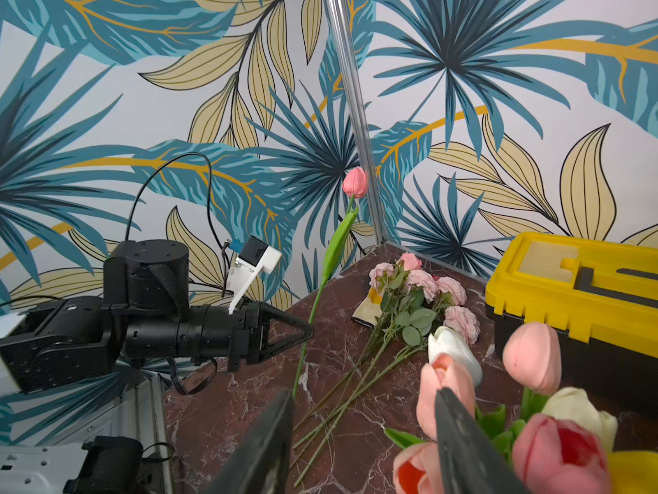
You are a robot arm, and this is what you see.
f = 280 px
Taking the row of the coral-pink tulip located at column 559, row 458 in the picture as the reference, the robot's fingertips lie above it.
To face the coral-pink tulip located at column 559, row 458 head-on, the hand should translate 3 inches right and 2 inches down.
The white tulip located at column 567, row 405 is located 5 inches from the end effector's fingertips.
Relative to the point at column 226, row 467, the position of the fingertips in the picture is higher.
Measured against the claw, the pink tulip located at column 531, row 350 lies right.
